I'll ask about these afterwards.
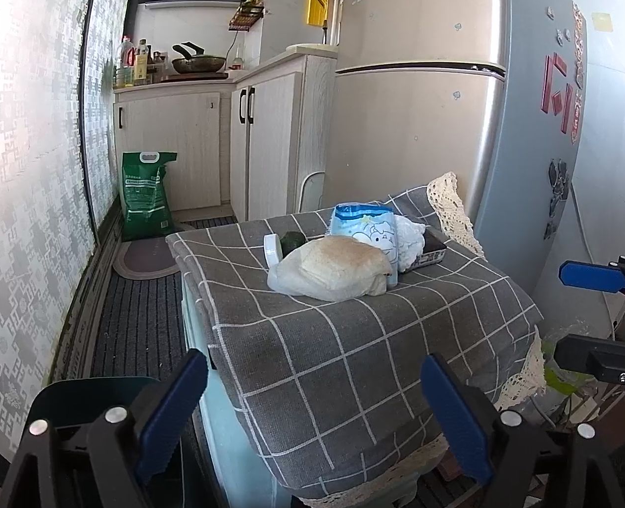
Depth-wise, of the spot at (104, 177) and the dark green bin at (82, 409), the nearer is the dark green bin at (82, 409).
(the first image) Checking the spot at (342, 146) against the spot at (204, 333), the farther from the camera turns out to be the spot at (342, 146).
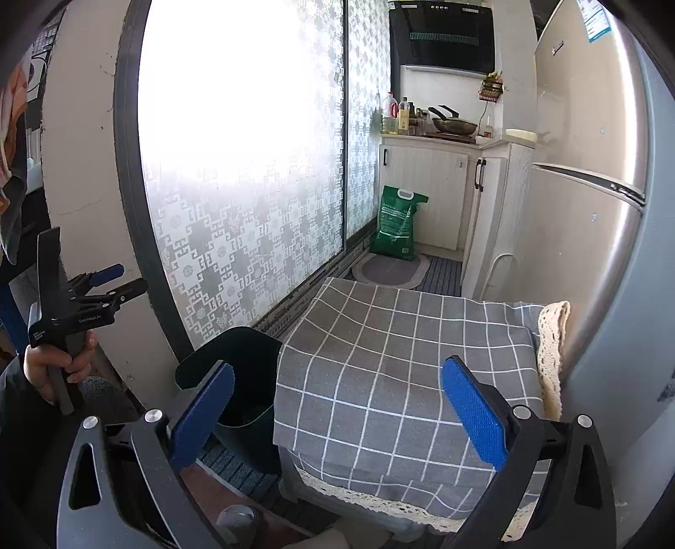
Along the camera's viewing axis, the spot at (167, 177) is 401mm out.
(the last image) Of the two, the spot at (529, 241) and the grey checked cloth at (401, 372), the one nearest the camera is the grey checked cloth at (401, 372).
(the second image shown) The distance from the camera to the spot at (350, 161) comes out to 1200mm.
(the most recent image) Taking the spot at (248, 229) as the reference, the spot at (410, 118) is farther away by 646mm.
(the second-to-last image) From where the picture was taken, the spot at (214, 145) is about 1378mm away.
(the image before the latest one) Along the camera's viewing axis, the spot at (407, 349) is 194mm out.
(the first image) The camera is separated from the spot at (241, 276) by 228mm.
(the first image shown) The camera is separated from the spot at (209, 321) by 165mm.
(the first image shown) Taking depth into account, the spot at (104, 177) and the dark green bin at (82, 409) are 1242mm apart.
